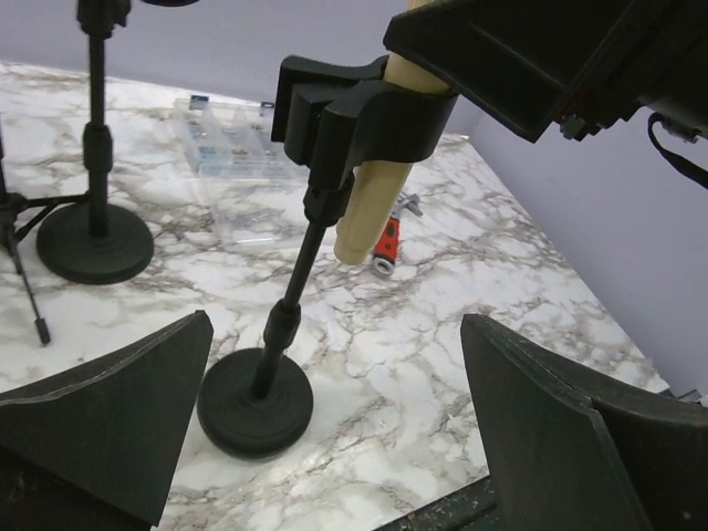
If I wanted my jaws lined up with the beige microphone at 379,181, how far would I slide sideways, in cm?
1.9 centimetres to the right
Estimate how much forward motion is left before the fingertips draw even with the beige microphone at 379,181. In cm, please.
11.3 centimetres
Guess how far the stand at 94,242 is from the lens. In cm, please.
44.8 centimetres
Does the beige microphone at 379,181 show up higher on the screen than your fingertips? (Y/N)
Y
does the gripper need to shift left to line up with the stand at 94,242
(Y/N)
Y
